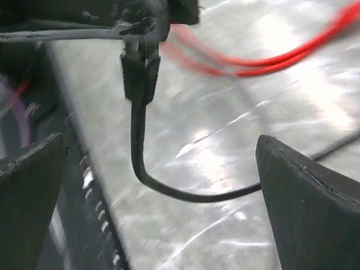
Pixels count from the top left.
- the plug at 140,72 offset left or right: left by 0.3 in
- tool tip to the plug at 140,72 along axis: 0.4 in
